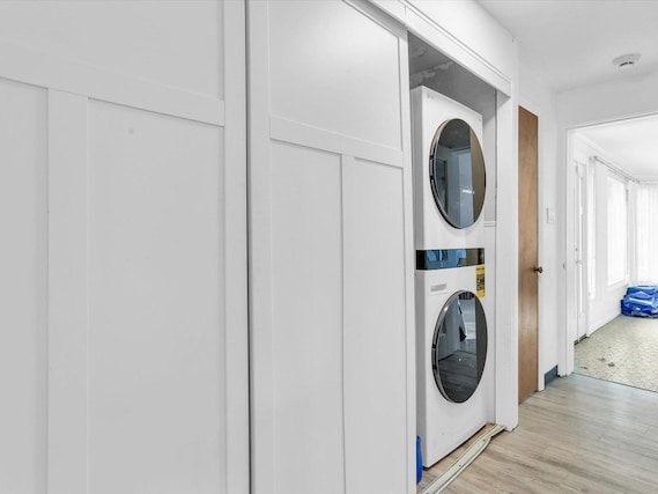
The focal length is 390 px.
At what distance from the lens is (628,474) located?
2.00 m

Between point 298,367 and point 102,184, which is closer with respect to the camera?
point 102,184

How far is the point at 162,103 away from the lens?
904mm

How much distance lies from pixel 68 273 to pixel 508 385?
2.48 meters

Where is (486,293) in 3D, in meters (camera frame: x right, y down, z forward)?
(0.99, 0.29, 2.47)

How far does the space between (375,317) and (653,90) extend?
3.16 metres

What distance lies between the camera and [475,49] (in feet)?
6.86

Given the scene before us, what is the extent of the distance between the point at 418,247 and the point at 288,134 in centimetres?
108

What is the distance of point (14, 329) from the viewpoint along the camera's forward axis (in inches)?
28.3

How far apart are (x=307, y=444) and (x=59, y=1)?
1.28 m

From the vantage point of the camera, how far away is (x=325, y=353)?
1298mm

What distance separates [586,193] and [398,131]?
4450mm

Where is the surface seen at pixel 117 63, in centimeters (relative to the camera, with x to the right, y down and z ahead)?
(-46, -40, 84)

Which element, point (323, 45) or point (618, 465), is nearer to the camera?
point (323, 45)

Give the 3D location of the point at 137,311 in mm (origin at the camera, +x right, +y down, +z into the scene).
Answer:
(-427, 144, 871)

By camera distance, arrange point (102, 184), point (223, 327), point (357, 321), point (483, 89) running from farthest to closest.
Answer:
1. point (483, 89)
2. point (357, 321)
3. point (223, 327)
4. point (102, 184)

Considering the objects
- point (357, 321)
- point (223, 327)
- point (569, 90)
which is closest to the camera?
point (223, 327)

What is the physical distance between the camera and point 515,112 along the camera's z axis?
249 centimetres

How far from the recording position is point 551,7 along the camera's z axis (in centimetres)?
222

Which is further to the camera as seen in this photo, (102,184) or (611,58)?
(611,58)

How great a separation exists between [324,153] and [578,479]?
2.04 m

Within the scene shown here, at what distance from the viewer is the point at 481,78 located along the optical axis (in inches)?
85.1

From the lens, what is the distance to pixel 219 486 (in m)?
1.01
